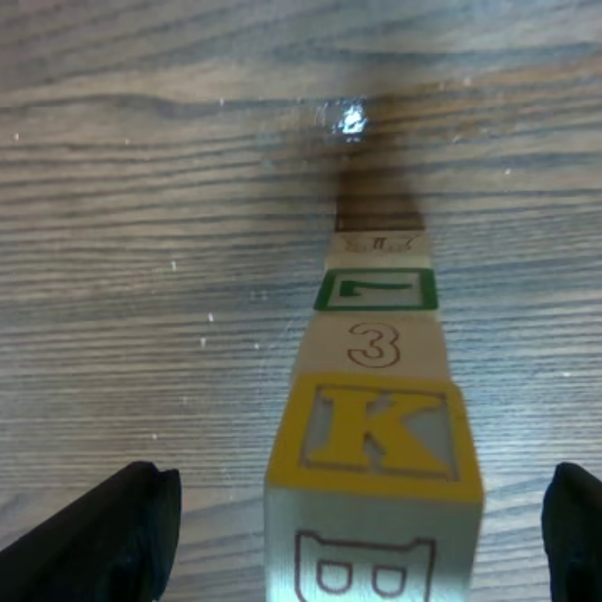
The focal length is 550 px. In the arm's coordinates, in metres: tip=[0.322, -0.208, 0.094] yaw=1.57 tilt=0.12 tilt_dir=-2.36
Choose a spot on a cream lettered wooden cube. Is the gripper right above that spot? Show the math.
Cream lettered wooden cube: at (375, 492)
Going straight down, the gripper lands at: (336, 494)
Error right in the image ~ 0.007 m
Error up in the image ~ 0.014 m
Image right, in the arm's axes = (cos(yaw), sin(yaw)) = (cos(1.57), sin(1.57)) = (0.001, 1.000)
Image up, in the arm's axes = (-sin(yaw), cos(yaw)) = (-1.000, 0.001)
Move = error right * image right + error up * image up = 0.007 * (0.001, 1.000) + 0.014 * (-1.000, 0.001) = (-0.014, 0.007) m
Goal = tip + move = (0.322, -0.208) + (-0.014, 0.007) = (0.308, -0.201) m
Distance to move = sqrt((-0.014)**2 + 0.007**2) = 0.016 m
Lined up (within 0.02 m)? 0.016 < 0.02, so yes
